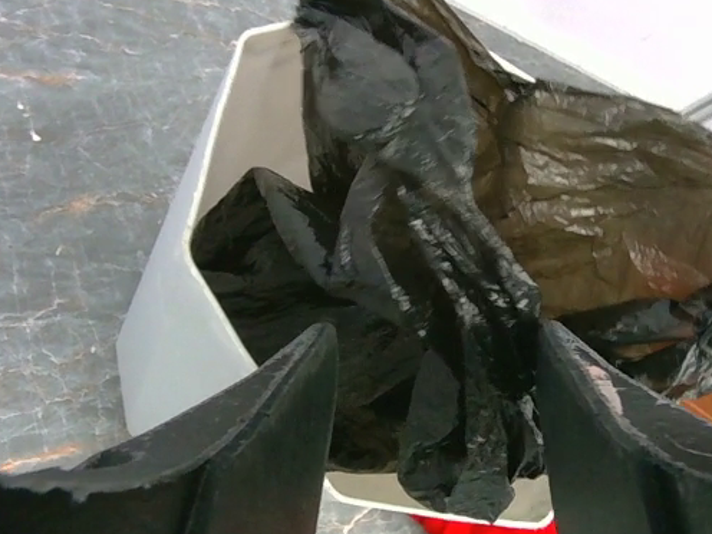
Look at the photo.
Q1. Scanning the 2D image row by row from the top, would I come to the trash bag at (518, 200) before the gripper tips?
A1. Yes.

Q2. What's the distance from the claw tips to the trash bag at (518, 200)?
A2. About 44 millimetres straight-line.

